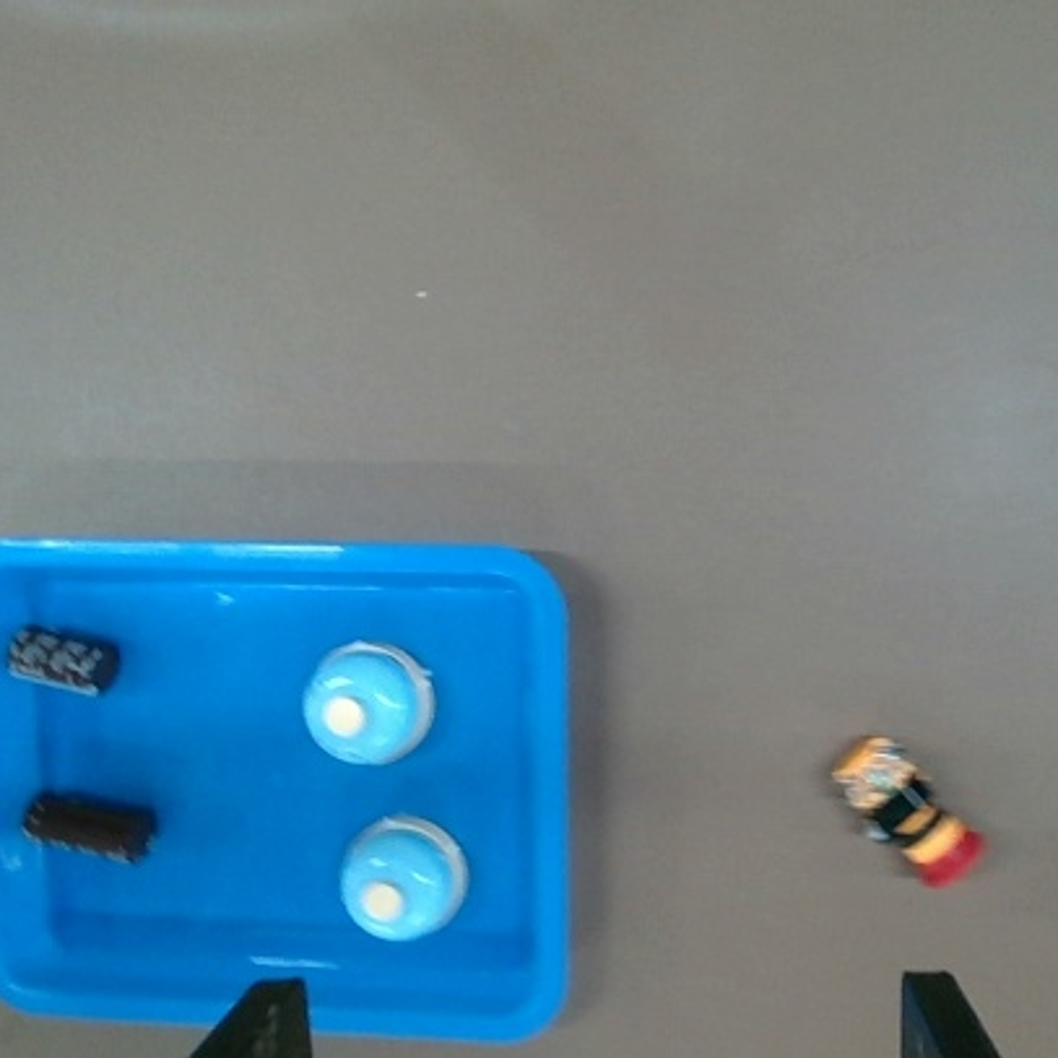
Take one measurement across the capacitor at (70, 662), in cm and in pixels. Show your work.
Actual span ≈ 5.5 cm
Edge pixels: (8, 646), (114, 673)
Span in pixels = √((114 − 8)² + (673 − 646)²) = 109 px
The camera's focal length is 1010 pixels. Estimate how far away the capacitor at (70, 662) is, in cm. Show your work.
Depth = focal length × actual span ÷ span in pixels = 1010 × 5.5 ÷ 109 = 51.0 cm
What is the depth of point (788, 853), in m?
0.54
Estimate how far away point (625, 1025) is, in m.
0.56
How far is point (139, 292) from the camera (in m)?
0.53
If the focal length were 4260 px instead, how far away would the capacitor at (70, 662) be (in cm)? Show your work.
Depth = focal length × actual span ÷ span in pixels = 4260 × 5.5 ÷ 109 = 215.0 cm
